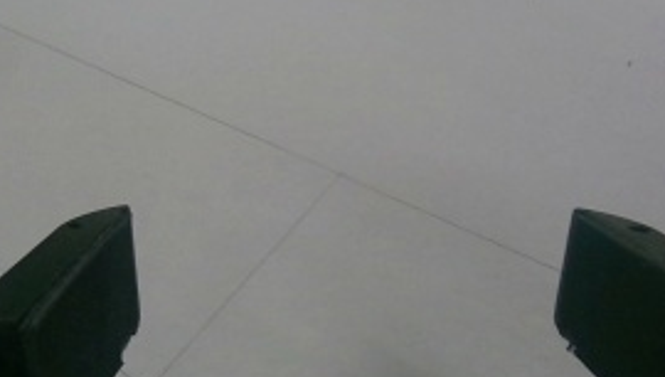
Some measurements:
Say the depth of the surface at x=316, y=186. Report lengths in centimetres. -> Around 18.7 centimetres
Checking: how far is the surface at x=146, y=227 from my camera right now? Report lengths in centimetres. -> Around 17.9 centimetres
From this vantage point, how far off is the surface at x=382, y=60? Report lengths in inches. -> Around 9.1 inches
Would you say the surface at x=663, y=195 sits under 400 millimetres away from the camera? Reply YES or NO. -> YES
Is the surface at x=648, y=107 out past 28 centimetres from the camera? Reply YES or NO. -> NO
